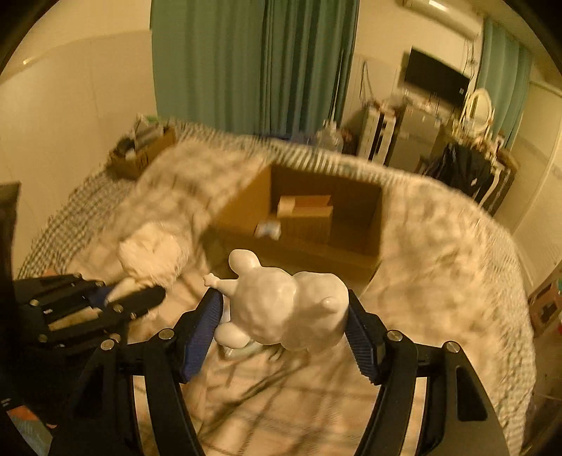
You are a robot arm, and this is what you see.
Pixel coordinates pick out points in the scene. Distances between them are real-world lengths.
How far is the spot at pixel (115,110) away from the spot at pixel (319,328)? approx. 944 millimetres
For this image, determine the depth of the spot at pixel (319,328). approx. 98 millimetres
Which is farther away in this picture, the spot at pixel (297,212) or the spot at pixel (392,342)? the spot at pixel (297,212)
